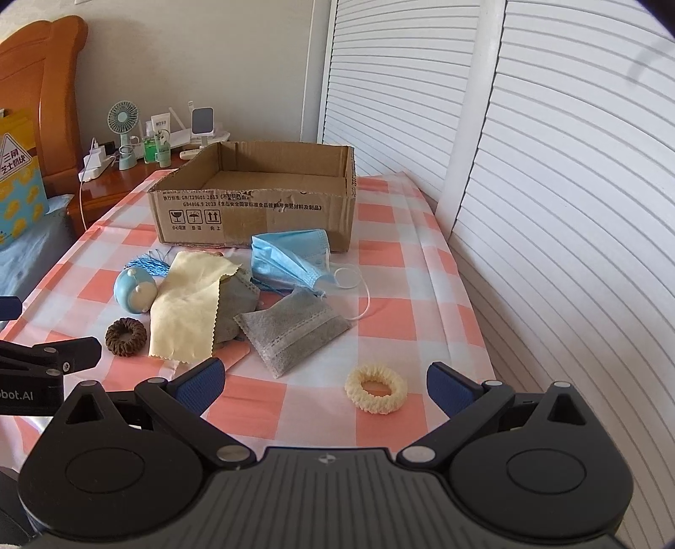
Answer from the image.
What depth does the camera see point (508, 167) at? Tell me briefly. -> Depth: 347 mm.
Please tell me the depth of point (544, 312) as seen from the camera. Tell me briefly. -> Somewhere near 335 mm.
how far away is point (522, 69) from the camera in this shot
Answer in a sentence. -> The depth is 267 mm.
Depth of point (534, 509) from the viewer? Answer in a sentence. -> The camera is 38 mm from point (534, 509).
Give me the depth of point (455, 380). Answer in a sentence. -> The depth is 115 mm.
